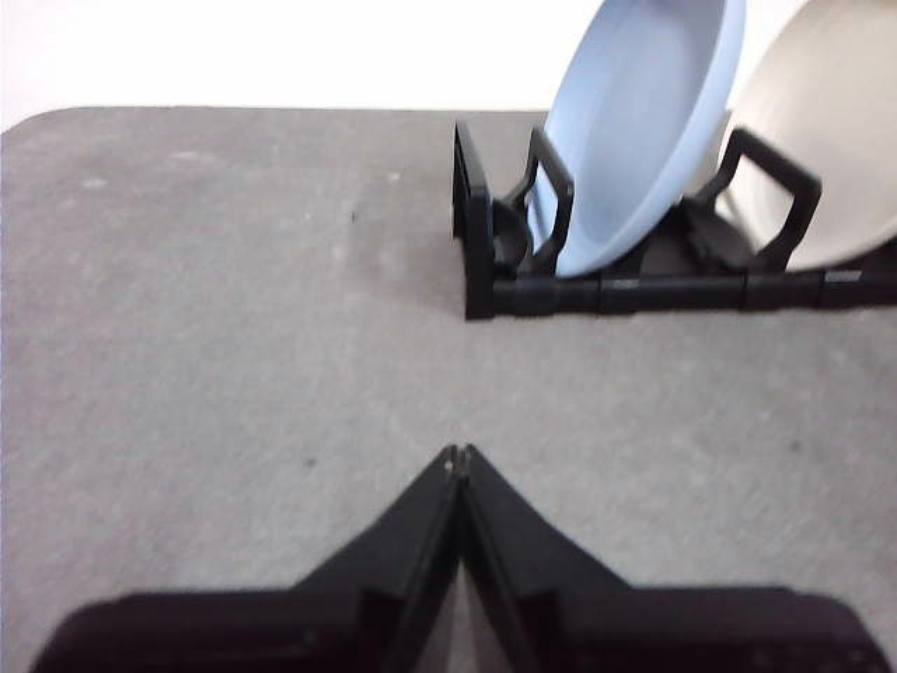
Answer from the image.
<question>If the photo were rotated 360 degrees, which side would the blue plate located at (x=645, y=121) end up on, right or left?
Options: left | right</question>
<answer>right</answer>
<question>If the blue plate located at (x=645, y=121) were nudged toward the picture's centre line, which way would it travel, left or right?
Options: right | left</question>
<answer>left</answer>
